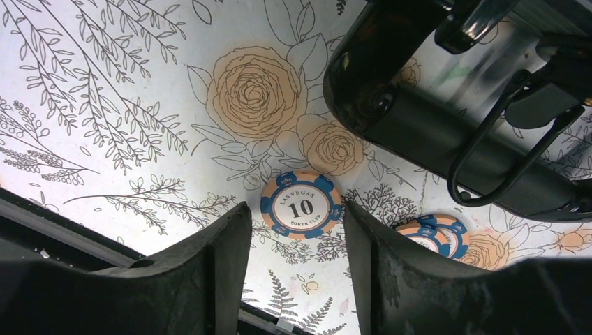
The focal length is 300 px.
In the left-right direction, the poker chip at (301,199) is displaced from the claw by 0.002 m right.
